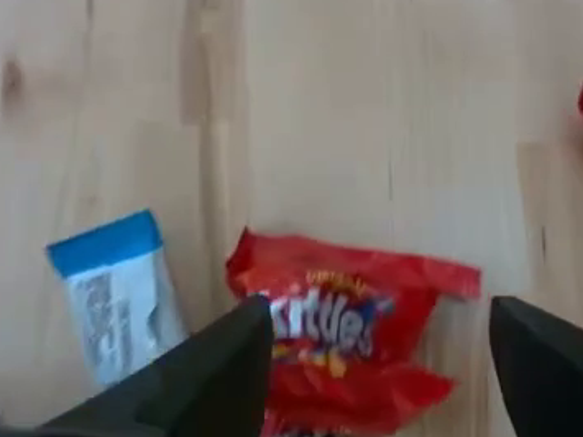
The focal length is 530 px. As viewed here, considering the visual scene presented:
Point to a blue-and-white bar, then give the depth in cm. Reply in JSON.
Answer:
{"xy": [112, 298], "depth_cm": 16.1}

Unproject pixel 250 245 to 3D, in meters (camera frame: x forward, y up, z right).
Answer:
(0.158, -0.008, -0.012)

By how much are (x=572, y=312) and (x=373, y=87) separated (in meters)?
0.096

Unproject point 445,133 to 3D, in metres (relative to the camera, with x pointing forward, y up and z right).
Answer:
(0.171, 0.028, 0.051)

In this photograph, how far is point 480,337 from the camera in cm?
15.8

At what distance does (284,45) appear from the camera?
185 millimetres

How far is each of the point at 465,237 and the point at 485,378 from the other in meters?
0.044

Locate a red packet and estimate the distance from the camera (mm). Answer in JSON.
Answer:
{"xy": [340, 324], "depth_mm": 147}

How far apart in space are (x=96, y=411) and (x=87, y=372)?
0.394ft

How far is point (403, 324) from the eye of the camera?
15.1 centimetres

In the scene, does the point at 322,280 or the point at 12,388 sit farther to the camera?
the point at 12,388

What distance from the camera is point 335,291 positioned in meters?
0.148

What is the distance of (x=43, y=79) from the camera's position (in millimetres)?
194

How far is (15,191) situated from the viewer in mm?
188

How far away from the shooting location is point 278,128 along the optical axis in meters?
0.179

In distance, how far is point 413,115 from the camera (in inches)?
6.85

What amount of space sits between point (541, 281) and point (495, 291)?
15 mm

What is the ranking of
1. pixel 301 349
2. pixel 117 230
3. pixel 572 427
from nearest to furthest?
pixel 572 427, pixel 301 349, pixel 117 230

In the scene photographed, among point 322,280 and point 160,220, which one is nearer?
point 322,280
